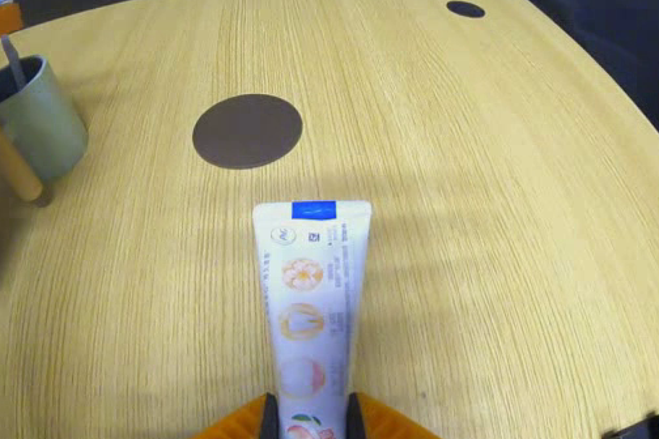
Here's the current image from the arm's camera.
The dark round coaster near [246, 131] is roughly 3.6 in across.
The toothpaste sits 4.8 in from the camera.
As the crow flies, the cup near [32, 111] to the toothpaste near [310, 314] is 11.5 in.
